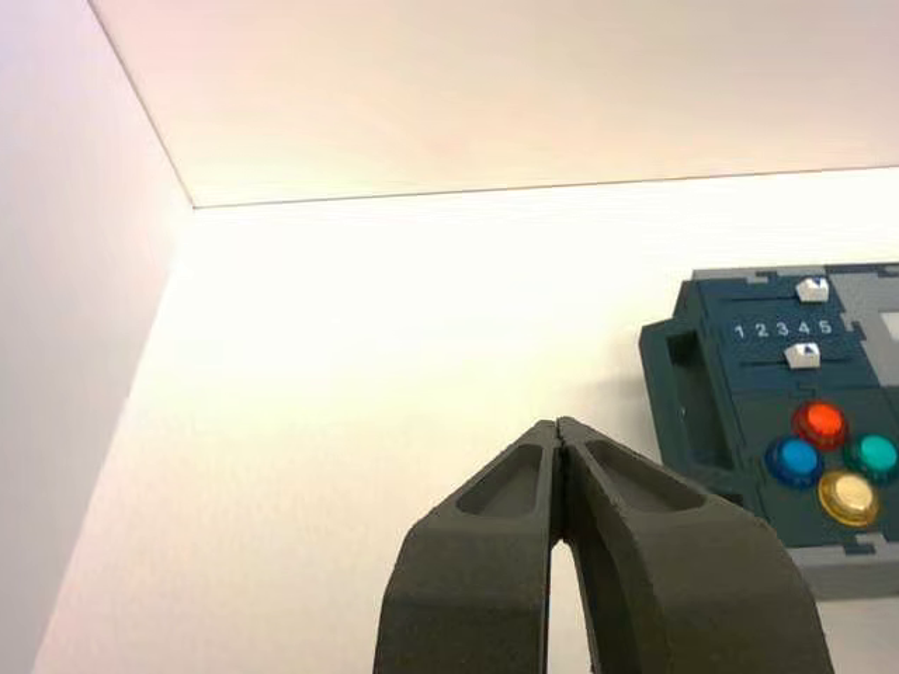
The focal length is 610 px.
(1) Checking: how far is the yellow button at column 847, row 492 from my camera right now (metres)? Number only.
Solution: 0.337
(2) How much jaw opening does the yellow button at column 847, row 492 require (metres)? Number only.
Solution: 0.030
